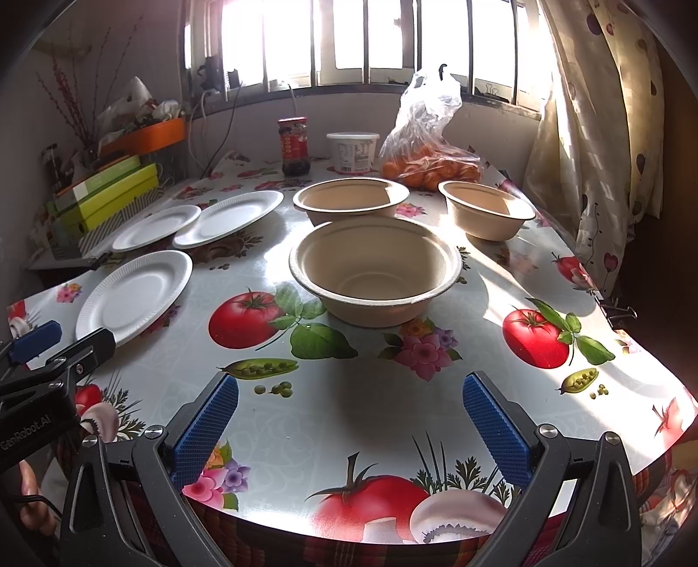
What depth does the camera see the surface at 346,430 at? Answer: 14.2 centimeters
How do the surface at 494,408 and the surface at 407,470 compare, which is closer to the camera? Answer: The surface at 494,408
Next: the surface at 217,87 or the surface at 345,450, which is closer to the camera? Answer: The surface at 345,450
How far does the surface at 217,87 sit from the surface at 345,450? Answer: 93.6 centimeters
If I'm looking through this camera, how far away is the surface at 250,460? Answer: 12.5 centimeters
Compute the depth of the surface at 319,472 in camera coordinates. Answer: 12.1 centimeters
